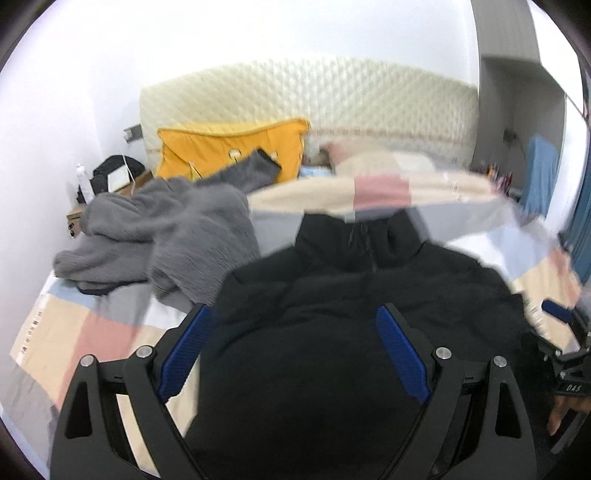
1. Locate the checked bedspread and estimate the distance from the camera (cm).
(x=369, y=188), 57.9cm
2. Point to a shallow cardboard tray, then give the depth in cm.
not found
